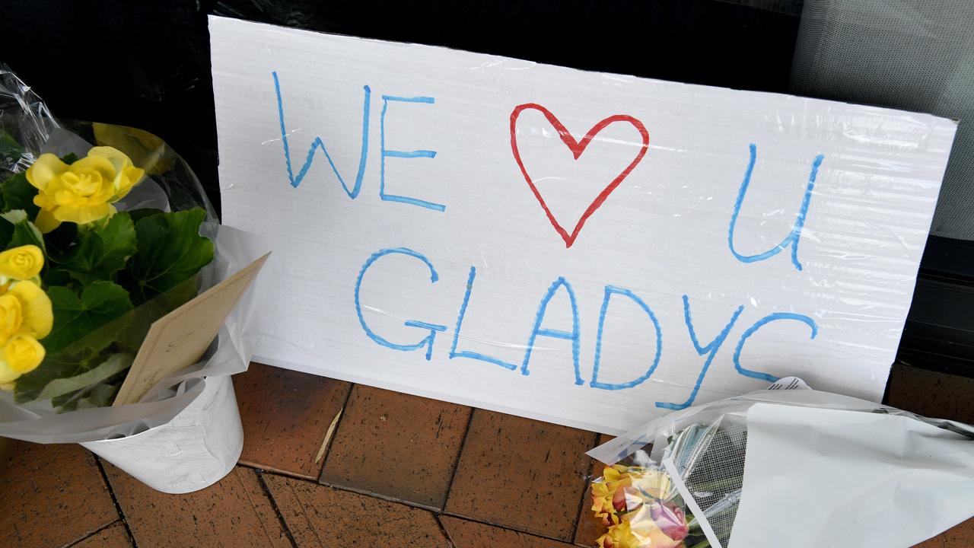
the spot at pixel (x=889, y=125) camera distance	36 inches.
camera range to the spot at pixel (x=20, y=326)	30 inches.
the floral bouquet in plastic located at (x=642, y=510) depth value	39 inches.
